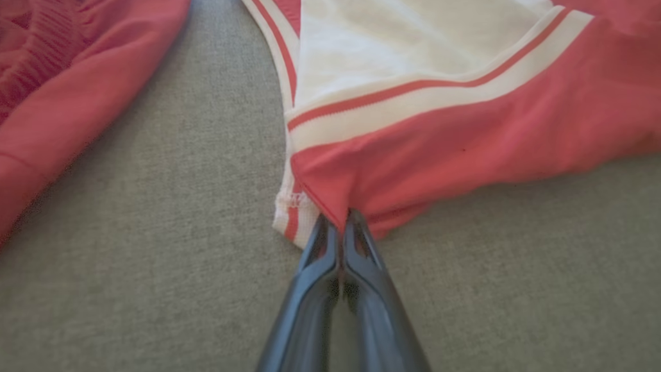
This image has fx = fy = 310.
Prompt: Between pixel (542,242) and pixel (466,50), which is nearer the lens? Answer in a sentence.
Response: Pixel (542,242) is nearer the lens.

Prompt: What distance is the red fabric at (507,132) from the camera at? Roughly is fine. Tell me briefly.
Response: About 11 cm.

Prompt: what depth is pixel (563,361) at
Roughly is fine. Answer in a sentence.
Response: That's 10 cm.

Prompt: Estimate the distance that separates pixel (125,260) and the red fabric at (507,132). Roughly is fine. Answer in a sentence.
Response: It's about 13 cm.

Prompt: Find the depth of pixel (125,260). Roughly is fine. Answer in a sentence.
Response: It's roughly 10 cm from the lens.

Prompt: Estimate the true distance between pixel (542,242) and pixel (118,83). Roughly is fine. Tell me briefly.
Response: About 17 cm, straight-line.

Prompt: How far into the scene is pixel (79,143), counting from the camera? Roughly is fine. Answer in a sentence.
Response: That's 10 cm.

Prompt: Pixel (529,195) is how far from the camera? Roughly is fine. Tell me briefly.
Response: Estimated at 12 cm.

